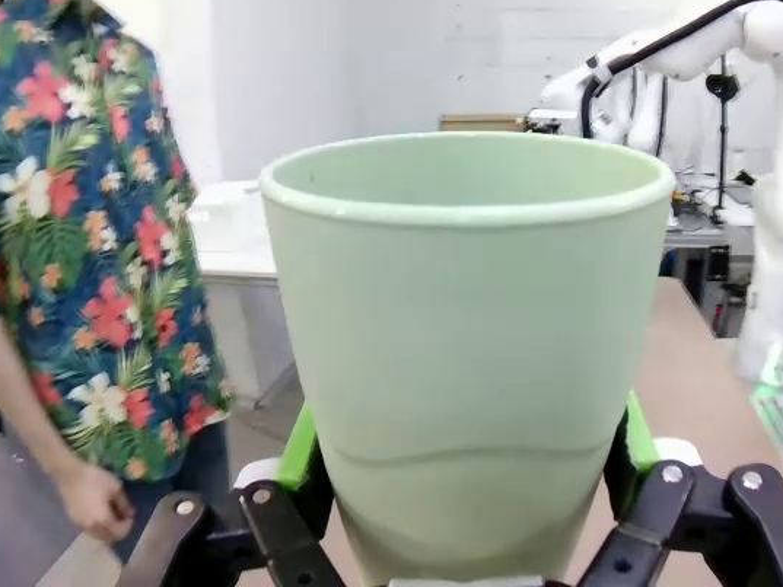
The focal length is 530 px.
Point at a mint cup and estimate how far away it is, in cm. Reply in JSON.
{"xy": [468, 273], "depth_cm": 6.7}
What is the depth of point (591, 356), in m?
0.077
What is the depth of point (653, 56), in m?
0.775
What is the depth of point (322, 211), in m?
0.070
